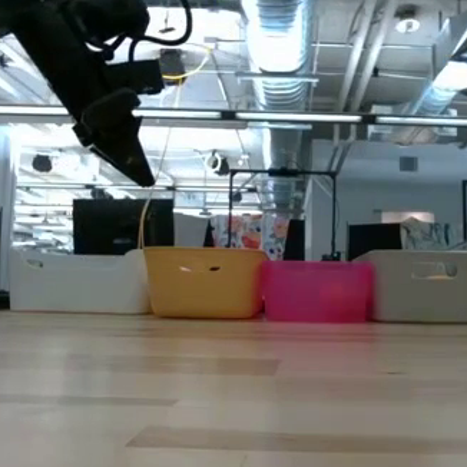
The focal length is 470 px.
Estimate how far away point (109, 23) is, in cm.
50.6
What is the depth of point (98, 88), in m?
0.49
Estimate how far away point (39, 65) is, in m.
0.48
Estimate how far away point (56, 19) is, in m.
0.47
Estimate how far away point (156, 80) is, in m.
0.52
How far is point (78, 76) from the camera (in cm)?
48.5
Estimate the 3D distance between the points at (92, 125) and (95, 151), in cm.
11.9
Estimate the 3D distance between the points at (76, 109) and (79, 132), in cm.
7.6
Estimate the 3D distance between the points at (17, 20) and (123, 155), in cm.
16.0
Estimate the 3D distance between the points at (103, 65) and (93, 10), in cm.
5.6
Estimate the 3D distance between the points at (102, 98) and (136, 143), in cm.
7.7
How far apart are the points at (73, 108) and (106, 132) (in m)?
0.05
